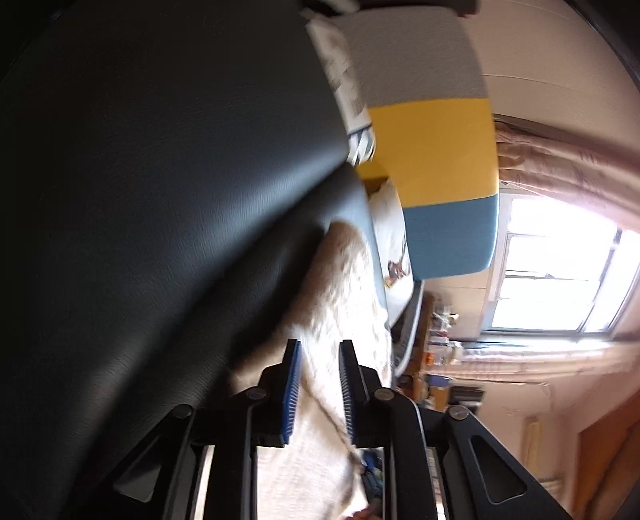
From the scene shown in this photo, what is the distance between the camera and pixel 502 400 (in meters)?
1.905

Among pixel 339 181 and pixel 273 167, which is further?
pixel 339 181

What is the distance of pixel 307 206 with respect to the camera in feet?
0.704

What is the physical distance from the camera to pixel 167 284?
0.103 m

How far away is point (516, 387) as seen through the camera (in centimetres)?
170.3

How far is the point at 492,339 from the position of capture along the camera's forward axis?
1.478 m

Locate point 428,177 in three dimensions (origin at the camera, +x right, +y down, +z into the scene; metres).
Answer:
(0.374, -0.353, 0.732)

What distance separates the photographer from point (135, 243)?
8.6 cm

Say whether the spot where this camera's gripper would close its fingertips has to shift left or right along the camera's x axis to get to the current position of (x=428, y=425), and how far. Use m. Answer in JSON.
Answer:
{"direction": "right", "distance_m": 0.035}

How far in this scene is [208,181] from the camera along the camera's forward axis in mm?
119

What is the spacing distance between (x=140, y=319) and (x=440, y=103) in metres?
0.870

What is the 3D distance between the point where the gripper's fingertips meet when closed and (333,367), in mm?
68

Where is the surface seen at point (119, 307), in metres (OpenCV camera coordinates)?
(-0.086, 0.012, 0.080)

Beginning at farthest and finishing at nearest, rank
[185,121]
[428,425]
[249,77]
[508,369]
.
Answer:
[508,369], [249,77], [185,121], [428,425]

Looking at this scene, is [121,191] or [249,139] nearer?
[121,191]

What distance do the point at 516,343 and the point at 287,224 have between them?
1.973 metres

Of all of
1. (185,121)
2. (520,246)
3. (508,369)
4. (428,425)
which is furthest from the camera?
(508,369)

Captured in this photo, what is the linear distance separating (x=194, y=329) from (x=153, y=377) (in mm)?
36

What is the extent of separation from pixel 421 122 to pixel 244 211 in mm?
750

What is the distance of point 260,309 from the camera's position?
0.521 feet

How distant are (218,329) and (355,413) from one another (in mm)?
94

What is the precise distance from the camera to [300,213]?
0.205 meters

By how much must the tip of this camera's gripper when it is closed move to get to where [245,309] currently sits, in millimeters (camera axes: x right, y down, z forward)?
(-46, -16, 19)

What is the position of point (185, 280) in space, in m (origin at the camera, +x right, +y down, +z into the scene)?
(-0.068, 0.000, 0.113)

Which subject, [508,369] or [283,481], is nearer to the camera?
[283,481]

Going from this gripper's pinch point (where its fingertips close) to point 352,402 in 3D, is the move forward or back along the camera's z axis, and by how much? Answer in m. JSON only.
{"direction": "back", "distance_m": 0.057}

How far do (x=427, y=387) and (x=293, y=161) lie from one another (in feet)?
6.707
